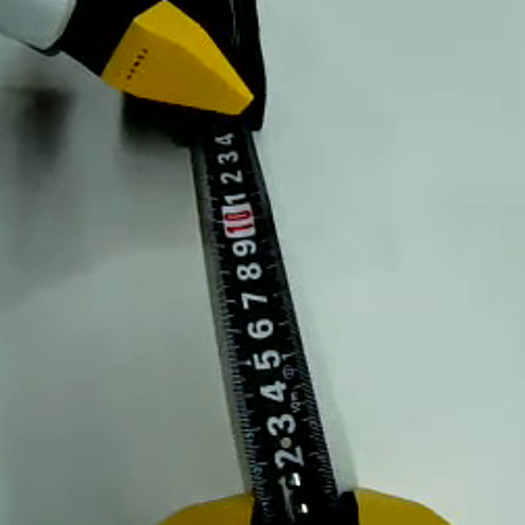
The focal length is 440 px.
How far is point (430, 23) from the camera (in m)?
0.206
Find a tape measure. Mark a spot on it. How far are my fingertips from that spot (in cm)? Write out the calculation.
Where the fingertips would meet: pixel (318, 476), depth ≈ 12.5 cm
Tape measure: pixel (269, 388), depth ≈ 11.7 cm
Ahead = object depth − fingertip depth = 11.7 − 12.5 = -0.8 cm
Right of the fingertips ≈ -1.4 cm
Down from the fingertips ≈ -3.1 cm
Straight-line distance = √(ahead² + right² + down²) = √((-0.8)² + (-1.4)² + (-3.1)²) = 3.5 cm
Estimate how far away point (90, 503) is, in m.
0.122
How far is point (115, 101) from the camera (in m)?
0.193
